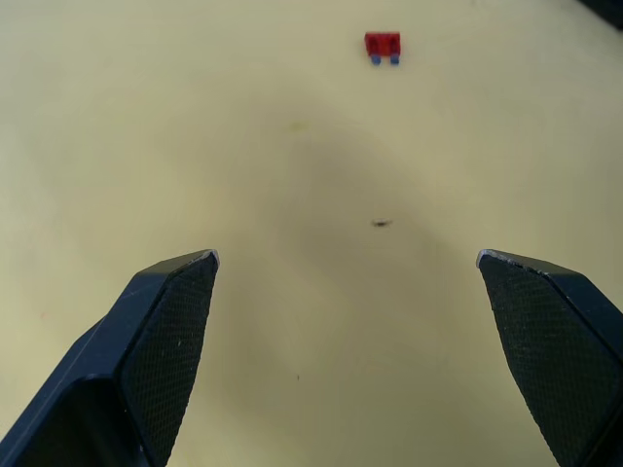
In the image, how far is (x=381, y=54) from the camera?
0.185 metres

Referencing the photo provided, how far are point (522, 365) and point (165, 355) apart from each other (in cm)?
7.4

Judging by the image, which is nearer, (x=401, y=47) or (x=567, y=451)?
(x=567, y=451)

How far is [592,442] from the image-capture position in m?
0.061

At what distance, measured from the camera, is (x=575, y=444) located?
0.065m

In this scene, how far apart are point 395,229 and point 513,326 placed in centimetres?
5.9

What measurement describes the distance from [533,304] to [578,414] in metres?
0.022

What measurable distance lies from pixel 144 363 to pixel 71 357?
1.0cm

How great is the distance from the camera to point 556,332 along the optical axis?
0.230 feet

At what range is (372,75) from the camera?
7.14 inches

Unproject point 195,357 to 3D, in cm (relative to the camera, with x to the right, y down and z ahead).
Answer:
(-2.6, 2.8, 8.6)

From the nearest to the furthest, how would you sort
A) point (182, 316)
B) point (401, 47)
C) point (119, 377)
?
point (119, 377)
point (182, 316)
point (401, 47)

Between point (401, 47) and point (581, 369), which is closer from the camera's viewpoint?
point (581, 369)

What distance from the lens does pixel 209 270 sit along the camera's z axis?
97mm

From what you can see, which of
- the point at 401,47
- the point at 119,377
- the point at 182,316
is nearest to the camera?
the point at 119,377

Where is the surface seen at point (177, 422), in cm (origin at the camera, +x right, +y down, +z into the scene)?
(-2.6, 3.7, 7.4)

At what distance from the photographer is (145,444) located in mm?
62

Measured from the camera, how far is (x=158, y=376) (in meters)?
0.065

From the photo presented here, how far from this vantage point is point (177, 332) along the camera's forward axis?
7.4 cm

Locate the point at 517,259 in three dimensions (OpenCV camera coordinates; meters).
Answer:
(0.048, 0.006, 0.088)

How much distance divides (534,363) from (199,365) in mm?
73

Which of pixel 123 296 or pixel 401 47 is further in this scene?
pixel 401 47
